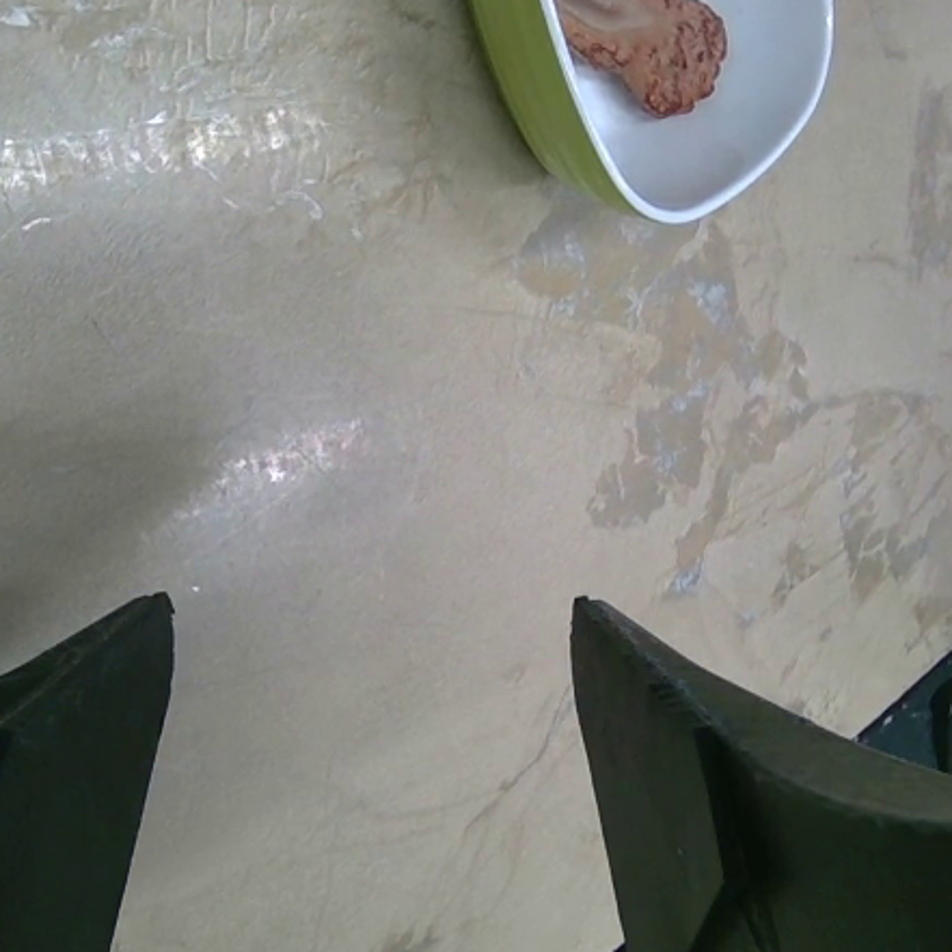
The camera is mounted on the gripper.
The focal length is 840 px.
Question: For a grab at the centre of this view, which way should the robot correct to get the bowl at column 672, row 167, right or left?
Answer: Right

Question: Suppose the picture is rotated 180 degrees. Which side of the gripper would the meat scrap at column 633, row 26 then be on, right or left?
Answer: Left

